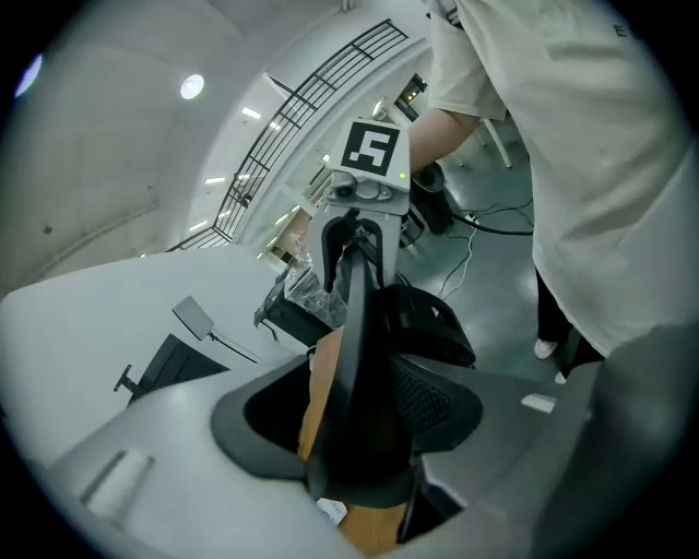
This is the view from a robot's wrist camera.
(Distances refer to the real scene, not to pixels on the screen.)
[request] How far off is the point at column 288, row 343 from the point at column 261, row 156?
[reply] About 4.62 metres.
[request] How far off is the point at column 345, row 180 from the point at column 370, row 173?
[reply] About 0.03 metres.
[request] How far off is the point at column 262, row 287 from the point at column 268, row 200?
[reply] About 2.79 metres.
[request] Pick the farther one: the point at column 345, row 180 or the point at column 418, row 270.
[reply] The point at column 418, row 270.
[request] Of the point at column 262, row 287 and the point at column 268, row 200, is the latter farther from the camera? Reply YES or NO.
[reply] YES.
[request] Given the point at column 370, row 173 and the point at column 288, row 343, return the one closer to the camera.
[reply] The point at column 370, row 173.
